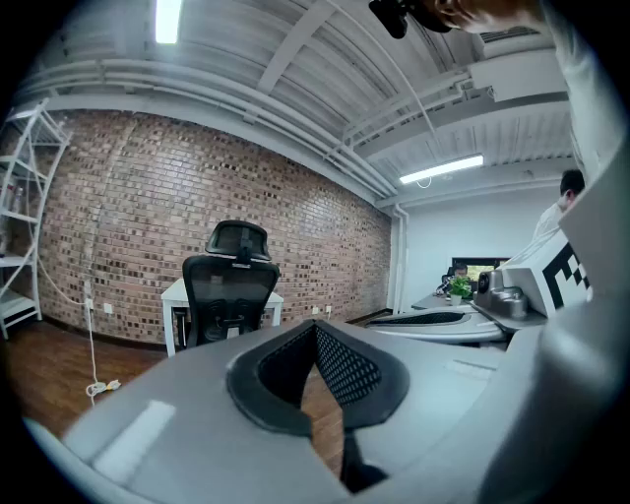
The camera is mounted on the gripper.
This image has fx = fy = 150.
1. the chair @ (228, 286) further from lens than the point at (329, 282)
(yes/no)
no
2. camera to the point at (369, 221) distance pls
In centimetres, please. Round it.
277 centimetres
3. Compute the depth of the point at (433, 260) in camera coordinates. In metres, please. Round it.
2.49 metres
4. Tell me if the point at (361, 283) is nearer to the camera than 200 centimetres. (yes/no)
no
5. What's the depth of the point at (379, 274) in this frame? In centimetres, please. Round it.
300 centimetres
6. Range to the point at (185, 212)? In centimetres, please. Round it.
107 centimetres
